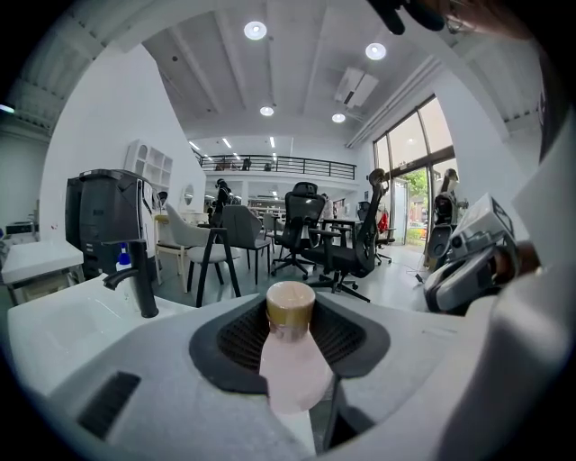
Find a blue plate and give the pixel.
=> not in the image
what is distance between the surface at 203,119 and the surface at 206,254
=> approx. 799 cm
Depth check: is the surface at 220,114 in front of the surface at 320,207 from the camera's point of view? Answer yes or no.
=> no
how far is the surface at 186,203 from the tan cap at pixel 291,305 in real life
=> approx. 409 cm
